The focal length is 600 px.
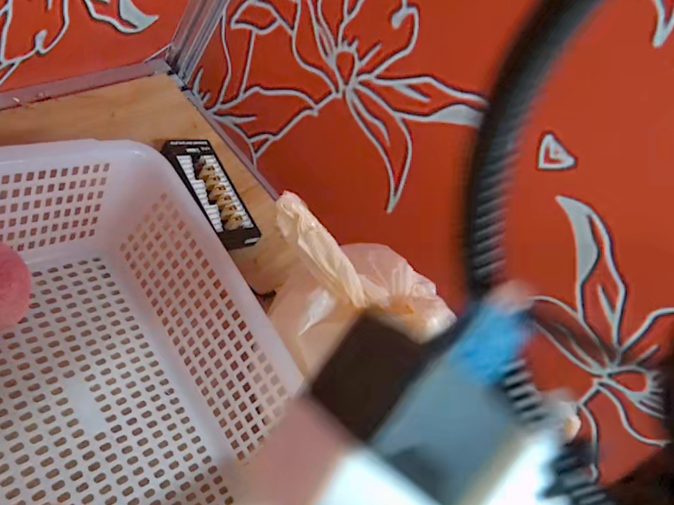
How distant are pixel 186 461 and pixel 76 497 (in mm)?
102

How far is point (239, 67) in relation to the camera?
85.0 cm

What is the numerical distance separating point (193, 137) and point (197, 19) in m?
0.17

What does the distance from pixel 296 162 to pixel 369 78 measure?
151 mm

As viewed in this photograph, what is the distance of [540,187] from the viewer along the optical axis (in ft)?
2.39

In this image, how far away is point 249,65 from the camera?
0.84 m

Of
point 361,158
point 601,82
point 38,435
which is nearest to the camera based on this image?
point 38,435

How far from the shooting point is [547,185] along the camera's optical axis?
72.5 centimetres

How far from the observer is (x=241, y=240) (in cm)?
68.5

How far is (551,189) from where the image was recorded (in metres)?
0.72

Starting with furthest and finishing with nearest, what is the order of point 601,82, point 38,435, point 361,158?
point 361,158, point 601,82, point 38,435

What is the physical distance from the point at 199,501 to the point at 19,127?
0.41 meters

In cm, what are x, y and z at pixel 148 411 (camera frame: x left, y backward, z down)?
(16.5, -49.5, 13.0)

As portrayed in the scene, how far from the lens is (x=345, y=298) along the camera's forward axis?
19.14 inches

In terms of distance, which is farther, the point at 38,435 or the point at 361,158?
the point at 361,158

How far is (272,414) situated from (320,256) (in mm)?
138

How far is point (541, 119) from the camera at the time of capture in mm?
706

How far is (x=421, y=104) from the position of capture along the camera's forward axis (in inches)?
29.77

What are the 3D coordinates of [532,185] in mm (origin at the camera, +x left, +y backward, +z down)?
(-211, -732, -67)

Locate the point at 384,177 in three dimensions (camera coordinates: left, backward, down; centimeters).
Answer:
(-5.5, -80.5, -8.7)

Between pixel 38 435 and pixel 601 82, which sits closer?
pixel 38 435

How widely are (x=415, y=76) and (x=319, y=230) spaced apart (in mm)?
366
